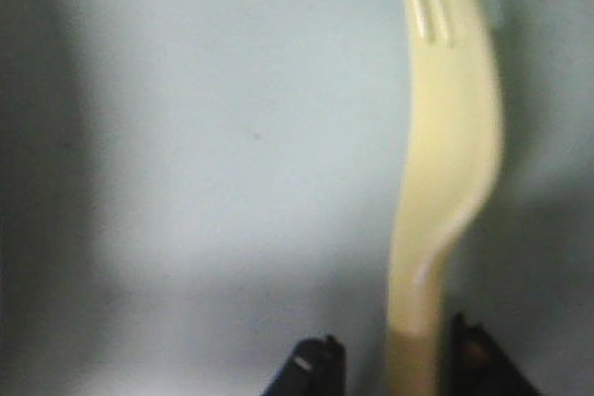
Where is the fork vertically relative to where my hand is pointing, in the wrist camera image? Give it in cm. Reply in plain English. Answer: A correction of 3.8 cm up.
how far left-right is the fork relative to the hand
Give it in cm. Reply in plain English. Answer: 0.9 cm to the right or so.
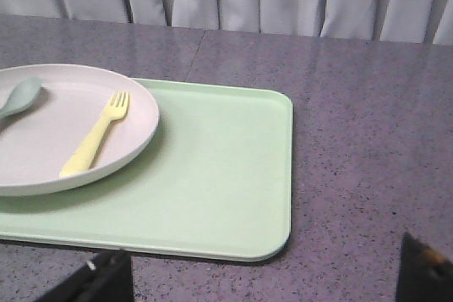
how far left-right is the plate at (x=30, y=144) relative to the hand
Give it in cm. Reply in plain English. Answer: 23.3 cm to the left or so.
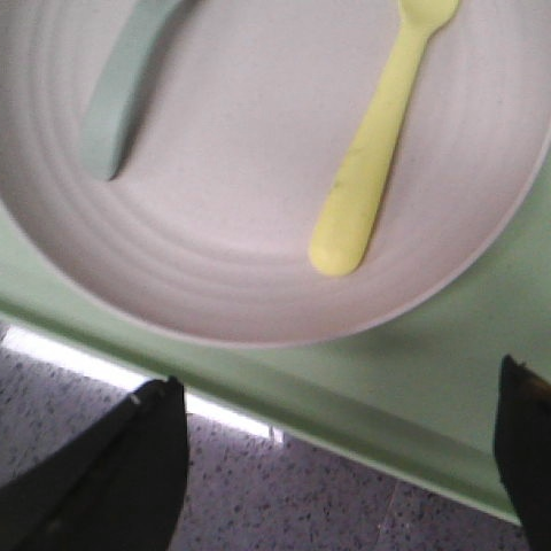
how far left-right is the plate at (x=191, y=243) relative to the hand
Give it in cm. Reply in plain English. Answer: 6.0 cm to the left or so.
